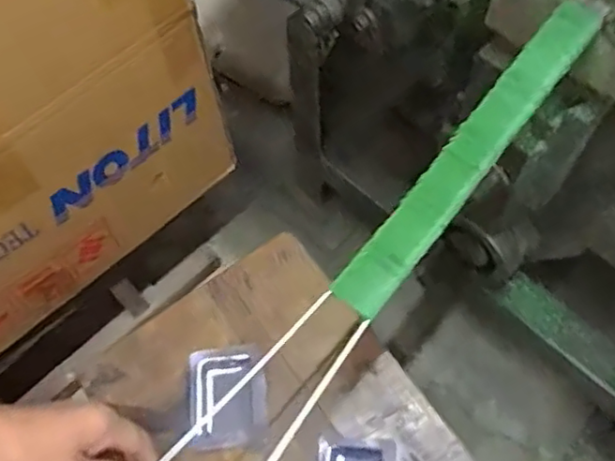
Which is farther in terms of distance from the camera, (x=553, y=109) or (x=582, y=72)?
(x=553, y=109)

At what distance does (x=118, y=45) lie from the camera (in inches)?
23.97

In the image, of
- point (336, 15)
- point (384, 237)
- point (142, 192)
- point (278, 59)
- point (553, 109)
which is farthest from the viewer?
point (278, 59)

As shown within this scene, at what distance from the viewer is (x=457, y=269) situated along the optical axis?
84.4cm

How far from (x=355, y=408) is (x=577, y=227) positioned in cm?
39.7

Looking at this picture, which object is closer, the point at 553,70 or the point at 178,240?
the point at 553,70

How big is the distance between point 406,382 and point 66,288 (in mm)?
479

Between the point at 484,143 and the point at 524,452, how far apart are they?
729 mm

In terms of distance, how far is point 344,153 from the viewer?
44.00 inches

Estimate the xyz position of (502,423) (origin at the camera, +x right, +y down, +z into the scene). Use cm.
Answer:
(31.8, 31.3, 101.7)

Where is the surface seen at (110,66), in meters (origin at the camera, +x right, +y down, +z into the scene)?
(-0.204, -0.170, 0.618)

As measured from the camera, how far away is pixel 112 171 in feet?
2.373

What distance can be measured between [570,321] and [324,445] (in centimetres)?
51.4

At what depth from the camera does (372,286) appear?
1.327 feet

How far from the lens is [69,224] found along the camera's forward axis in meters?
0.734

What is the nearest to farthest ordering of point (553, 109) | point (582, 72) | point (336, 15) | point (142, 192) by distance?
point (582, 72), point (553, 109), point (336, 15), point (142, 192)

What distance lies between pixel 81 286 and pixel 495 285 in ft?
1.872

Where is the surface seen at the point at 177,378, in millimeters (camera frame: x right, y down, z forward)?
(-121, 137, 580)

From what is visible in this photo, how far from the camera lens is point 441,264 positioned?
841 mm

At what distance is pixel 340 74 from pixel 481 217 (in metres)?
0.421

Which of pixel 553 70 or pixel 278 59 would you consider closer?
pixel 553 70

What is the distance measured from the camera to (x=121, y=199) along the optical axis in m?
0.777

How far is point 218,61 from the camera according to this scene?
1122mm
